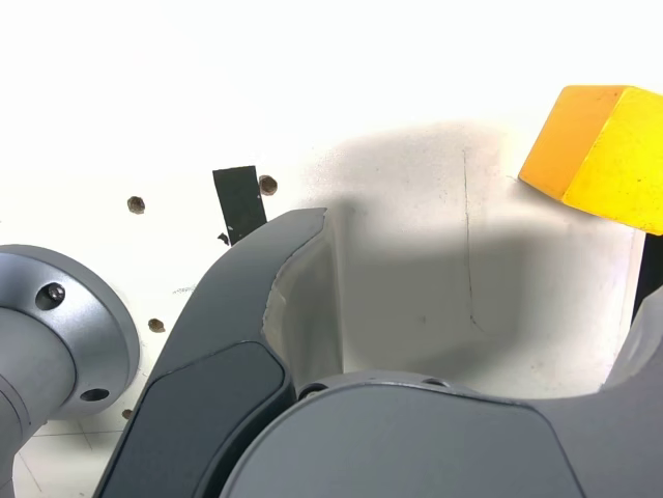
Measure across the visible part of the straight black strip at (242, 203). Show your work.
Actual size: about 1.9 cm
Edges: (222, 208), (261, 199)
Size in the image = sqrt((261 - 222)^2 + (208 - 199)^2) = 40 px
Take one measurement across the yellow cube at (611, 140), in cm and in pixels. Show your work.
Actual size: about 4.0 cm
Edges: (588, 212), (629, 87)
Size in the image = sqrt((629 - 588)^2 + (212 - 87)^2) = 132 px
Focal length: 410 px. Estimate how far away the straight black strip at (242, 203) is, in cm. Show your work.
Depth = focal length * actual size / size in the image = 410 * 1.9 / 40 = 19.5 cm
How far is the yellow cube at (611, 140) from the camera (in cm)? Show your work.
Depth = focal length * actual size / size in the image = 410 * 4.0 / 132 = 12.4 cm
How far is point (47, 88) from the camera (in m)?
0.173
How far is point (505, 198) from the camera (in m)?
0.180
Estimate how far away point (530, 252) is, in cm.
18.9
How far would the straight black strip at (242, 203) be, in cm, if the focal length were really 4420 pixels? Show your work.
Depth = focal length * actual size / size in the image = 4420 * 1.9 / 40 = 209.9 cm
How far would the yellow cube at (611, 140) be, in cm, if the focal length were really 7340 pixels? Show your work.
Depth = focal length * actual size / size in the image = 7340 * 4.0 / 132 = 222.4 cm
